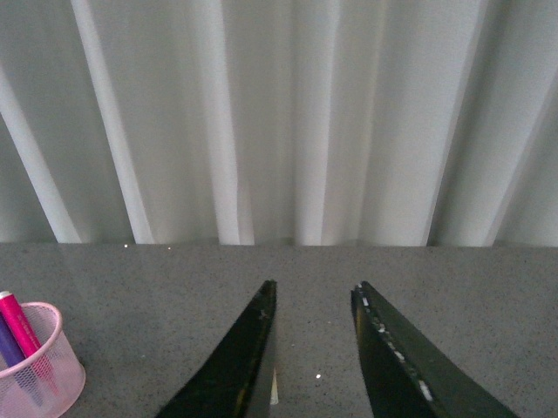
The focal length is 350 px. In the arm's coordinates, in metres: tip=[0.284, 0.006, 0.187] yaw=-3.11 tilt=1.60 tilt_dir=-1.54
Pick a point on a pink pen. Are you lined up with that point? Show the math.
Pink pen: at (10, 309)
Spot straight below the gripper: below the image
Offset right in the image: about -0.281 m
Offset up in the image: about 0.177 m
Image right, in the arm's axes = (cos(yaw), sin(yaw)) = (cos(-3.11), sin(-3.11)) = (-1.000, -0.032)
Image up, in the arm's axes = (-sin(yaw), cos(yaw)) = (0.032, -1.000)
Move = offset right * image right + offset up * image up = -0.281 * (-1.000, -0.032) + 0.177 * (0.032, -1.000) = (0.287, -0.168) m
New position = tip + move = (0.284, 0.006) + (0.287, -0.168) = (0.571, -0.162) m
Length of the move = sqrt(0.287^2 + (-0.168)^2) = 0.333 m
Lined up (within 0.02 m)? 0.333 >= 0.02, so no
